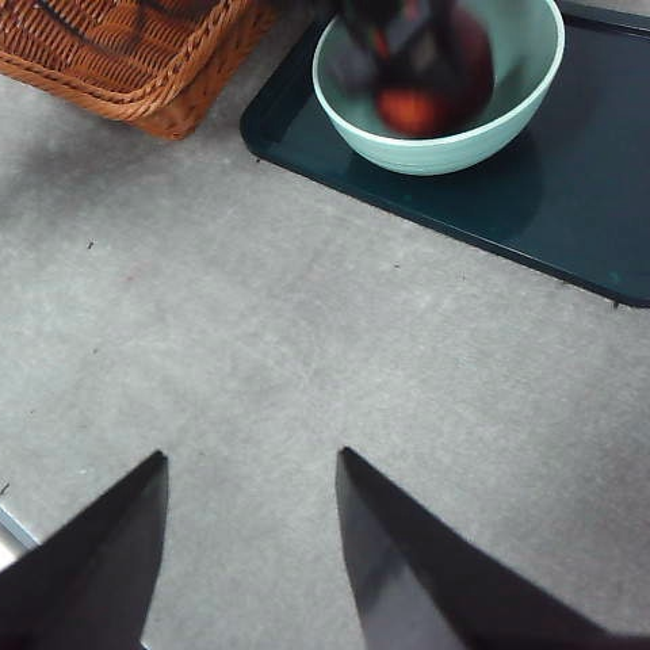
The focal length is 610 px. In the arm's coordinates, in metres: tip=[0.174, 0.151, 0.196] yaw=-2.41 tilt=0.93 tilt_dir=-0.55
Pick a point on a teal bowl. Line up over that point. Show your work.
Teal bowl: at (526, 27)
Going straight down, the gripper lands at: (385, 575)
Offset right in the picture ≈ 0.102 m
Offset up in the picture ≈ 0.248 m
Picture right, in the arm's axes = (cos(yaw), sin(yaw)) = (cos(-2.41), sin(-2.41)) = (-0.744, -0.668)
Picture up, in the arm's axes = (-sin(yaw), cos(yaw)) = (0.668, -0.744)
Move = offset right × picture right + offset up × picture up = 0.102 × (-0.744, -0.668) + 0.248 × (0.668, -0.744) = (0.090, -0.253) m
Target = tip + move = (0.174, 0.151) + (0.090, -0.253) = (0.264, -0.102) m
Length of the move = √(0.090² + (-0.253)²) = 0.269 m
Lined up to begin with (within 0.02 m)? 0.269 ≥ 0.02, so no
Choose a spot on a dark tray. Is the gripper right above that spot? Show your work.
Dark tray: at (573, 202)
Going straight down, the gripper lands at: (385, 575)
Offset right in the picture ≈ 0.111 m
Offset up in the picture ≈ 0.172 m
Picture right, in the arm's axes = (cos(yaw), sin(yaw)) = (cos(-2.41), sin(-2.41)) = (-0.744, -0.668)
Picture up, in the arm's axes = (-sin(yaw), cos(yaw)) = (0.668, -0.744)
Move = offset right × picture right + offset up × picture up = 0.111 × (-0.744, -0.668) + 0.172 × (0.668, -0.744) = (0.032, -0.202) m
Target = tip + move = (0.174, 0.151) + (0.032, -0.202) = (0.206, -0.051) m
Length of the move = √(0.032² + (-0.202)²) = 0.205 m
Lined up (within 0.02 m)? 0.205 ≥ 0.02, so no
